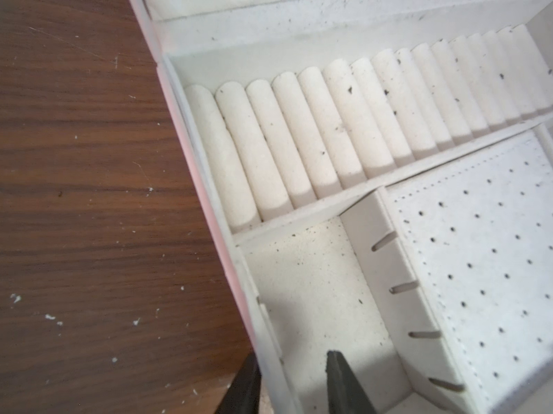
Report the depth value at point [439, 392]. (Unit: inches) 4 in
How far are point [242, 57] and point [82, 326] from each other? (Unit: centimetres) 15 cm
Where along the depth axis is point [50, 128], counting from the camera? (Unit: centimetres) 15 cm
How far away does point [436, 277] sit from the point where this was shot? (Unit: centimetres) 10 cm
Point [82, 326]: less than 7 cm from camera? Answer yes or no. no
